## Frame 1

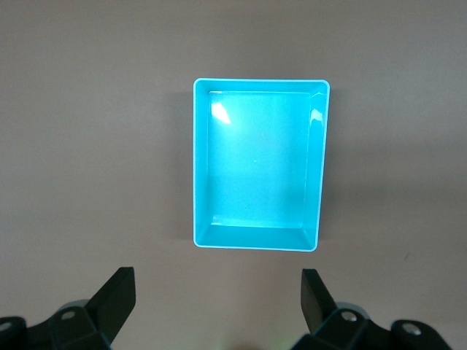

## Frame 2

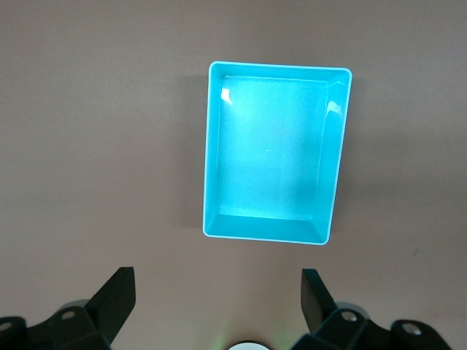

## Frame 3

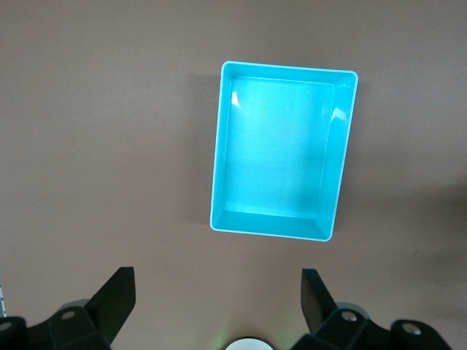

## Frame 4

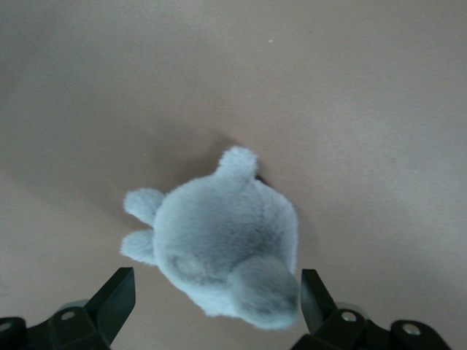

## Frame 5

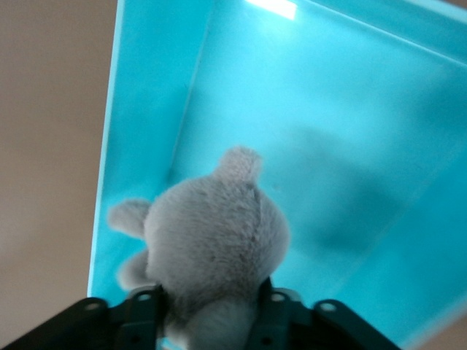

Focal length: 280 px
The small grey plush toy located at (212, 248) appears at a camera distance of 0.127 m.
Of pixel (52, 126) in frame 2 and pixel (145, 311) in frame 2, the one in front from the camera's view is pixel (52, 126) in frame 2.
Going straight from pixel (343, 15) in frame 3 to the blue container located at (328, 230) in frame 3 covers 0.434 m.
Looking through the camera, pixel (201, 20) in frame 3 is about 0.581 m away.
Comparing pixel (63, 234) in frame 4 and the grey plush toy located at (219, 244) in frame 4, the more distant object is pixel (63, 234) in frame 4.
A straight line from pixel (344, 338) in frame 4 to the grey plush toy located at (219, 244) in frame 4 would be 0.076 m long.
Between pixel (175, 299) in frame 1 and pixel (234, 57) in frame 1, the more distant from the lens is pixel (175, 299) in frame 1.
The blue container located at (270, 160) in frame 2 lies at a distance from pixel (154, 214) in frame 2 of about 0.293 m.
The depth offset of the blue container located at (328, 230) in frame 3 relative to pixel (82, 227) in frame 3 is -0.129 m.
